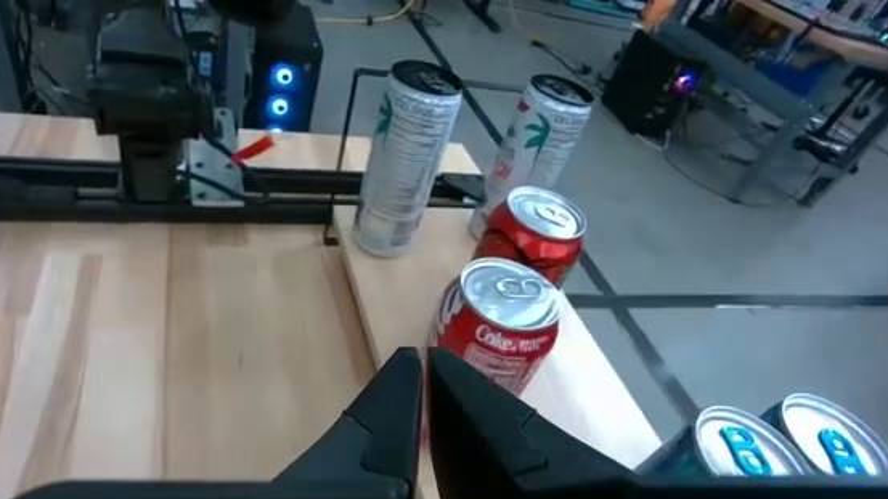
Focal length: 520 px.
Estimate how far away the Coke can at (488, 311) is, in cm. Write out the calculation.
Physical size ≈ 6.3 cm
Edge pixels: (446, 287), (552, 348)
Size in pixels = √((552 − 446)² + (348 − 287)²) = 122 px
Distance = focal length × physical size / size in pixels = 520 × 6.3 / 122 = 26.9 cm
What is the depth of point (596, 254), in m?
2.168
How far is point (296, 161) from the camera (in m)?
0.625
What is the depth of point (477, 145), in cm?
266.2
